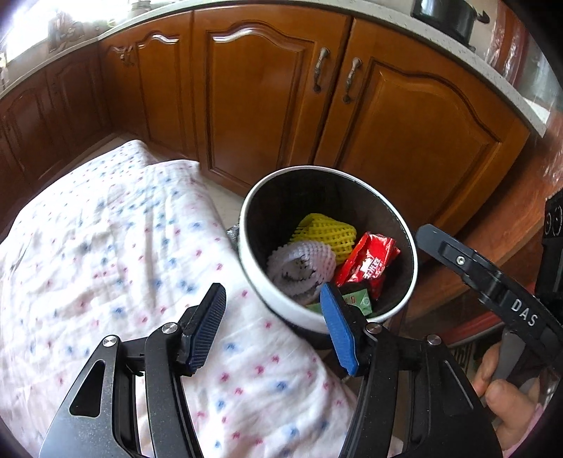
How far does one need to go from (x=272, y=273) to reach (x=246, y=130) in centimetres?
51.3

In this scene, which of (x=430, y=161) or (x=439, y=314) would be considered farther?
(x=439, y=314)

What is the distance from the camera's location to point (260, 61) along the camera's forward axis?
0.41 metres

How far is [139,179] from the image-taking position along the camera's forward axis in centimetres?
25.0

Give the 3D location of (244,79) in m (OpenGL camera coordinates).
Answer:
(-0.070, 0.402, -0.470)

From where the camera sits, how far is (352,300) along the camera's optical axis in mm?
229

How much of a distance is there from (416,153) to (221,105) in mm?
554

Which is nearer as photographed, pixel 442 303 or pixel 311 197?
pixel 311 197

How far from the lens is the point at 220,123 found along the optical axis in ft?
2.06

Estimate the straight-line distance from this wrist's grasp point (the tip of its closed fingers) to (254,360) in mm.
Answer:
72

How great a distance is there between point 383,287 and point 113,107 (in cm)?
151.3

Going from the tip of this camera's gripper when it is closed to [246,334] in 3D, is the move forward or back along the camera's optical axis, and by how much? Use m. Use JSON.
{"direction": "forward", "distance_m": 0.031}

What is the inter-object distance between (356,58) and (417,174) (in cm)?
29.0

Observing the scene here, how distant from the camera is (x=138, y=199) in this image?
23.3 cm

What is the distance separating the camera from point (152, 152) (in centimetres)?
98.7

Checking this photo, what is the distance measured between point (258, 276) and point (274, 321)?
42 millimetres

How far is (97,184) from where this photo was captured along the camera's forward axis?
0.32 metres

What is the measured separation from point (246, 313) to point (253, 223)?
3.56 inches

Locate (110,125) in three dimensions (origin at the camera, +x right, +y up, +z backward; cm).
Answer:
(-107.2, 70.4, -102.4)

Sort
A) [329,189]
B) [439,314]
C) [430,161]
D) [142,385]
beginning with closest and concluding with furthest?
[142,385], [329,189], [430,161], [439,314]

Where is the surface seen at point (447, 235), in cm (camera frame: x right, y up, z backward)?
(10.6, -0.3, -9.9)

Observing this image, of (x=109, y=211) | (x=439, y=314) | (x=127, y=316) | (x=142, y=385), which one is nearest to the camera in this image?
(x=142, y=385)

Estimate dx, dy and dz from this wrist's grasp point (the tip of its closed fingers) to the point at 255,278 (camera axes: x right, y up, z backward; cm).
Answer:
(-1.2, -0.3, -4.2)

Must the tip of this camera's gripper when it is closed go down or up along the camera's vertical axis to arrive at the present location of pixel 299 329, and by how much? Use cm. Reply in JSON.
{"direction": "down", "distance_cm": 5.0}

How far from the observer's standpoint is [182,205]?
0.23 metres

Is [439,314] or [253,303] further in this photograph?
[439,314]

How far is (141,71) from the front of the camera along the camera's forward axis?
604 millimetres
